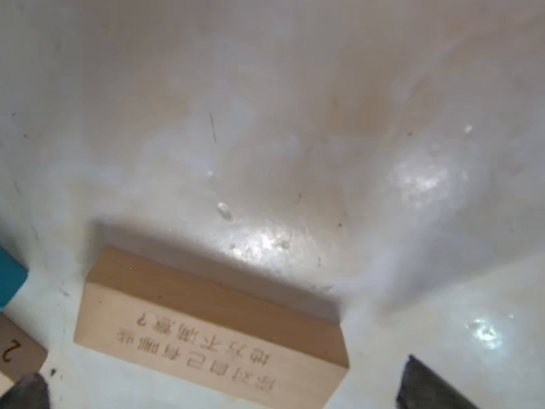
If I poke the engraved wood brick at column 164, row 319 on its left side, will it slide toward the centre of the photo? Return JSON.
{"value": "yes"}
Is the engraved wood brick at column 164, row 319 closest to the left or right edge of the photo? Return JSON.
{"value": "left"}
